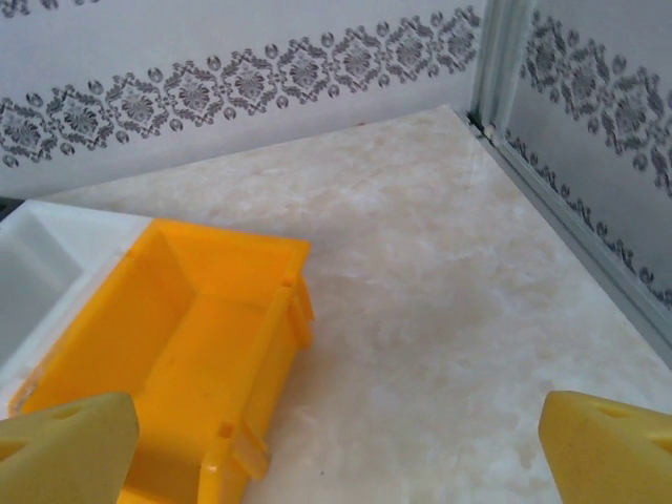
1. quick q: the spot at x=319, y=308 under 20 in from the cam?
yes
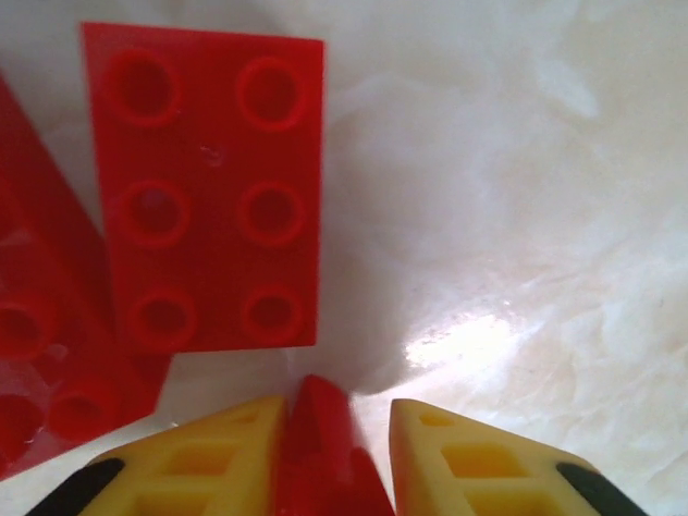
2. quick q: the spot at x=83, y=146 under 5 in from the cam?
yes
